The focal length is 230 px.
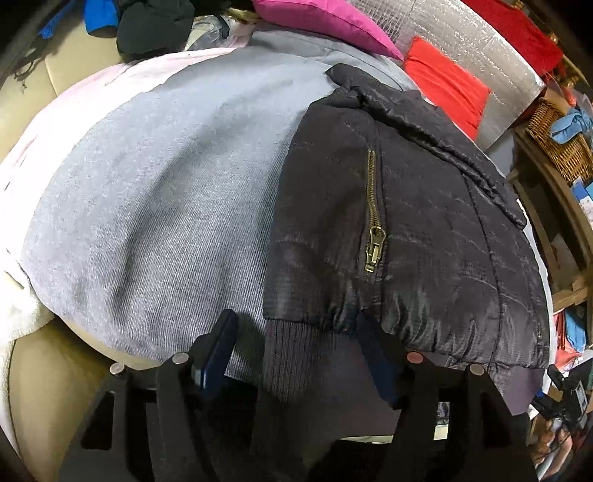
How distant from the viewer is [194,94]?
0.203 metres

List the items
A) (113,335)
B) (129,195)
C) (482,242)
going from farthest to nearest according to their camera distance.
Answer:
(482,242)
(129,195)
(113,335)

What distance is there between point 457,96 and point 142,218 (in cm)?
103.7

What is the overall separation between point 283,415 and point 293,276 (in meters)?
0.072

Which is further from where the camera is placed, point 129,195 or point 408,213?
point 408,213

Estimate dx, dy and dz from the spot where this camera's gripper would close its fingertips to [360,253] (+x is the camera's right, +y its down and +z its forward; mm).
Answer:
(41, -35, 7)

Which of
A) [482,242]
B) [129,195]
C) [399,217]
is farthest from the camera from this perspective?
[482,242]

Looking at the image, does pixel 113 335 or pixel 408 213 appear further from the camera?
pixel 408 213

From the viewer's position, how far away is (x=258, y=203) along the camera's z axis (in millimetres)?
152

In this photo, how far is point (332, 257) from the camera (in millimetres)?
131

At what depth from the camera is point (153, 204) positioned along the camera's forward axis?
0.131 metres

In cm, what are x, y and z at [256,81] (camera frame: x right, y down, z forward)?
(-5.2, -22.4, 23.1)

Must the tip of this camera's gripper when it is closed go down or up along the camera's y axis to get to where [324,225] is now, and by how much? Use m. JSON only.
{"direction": "up", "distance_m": 0.052}

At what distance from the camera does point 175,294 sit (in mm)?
116

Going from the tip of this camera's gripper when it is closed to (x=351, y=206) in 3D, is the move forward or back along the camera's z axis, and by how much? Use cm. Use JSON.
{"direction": "forward", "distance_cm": 2.2}

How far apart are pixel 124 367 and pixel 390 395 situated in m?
0.099

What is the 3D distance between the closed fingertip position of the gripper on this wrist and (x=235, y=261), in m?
0.046

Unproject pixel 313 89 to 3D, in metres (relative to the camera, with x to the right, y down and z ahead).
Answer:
(0.027, -0.242, 0.273)

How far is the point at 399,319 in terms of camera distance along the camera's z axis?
12.6cm

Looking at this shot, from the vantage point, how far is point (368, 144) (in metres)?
0.205

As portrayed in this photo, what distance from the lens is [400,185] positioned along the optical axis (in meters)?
0.185

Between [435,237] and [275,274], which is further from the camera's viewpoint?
[435,237]

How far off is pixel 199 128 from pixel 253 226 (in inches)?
4.63

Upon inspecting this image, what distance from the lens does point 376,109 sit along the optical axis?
247 millimetres

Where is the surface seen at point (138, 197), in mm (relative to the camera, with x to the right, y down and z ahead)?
(-112, -40, 130)

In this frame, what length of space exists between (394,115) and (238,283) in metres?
0.291

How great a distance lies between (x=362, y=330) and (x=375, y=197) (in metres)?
0.106
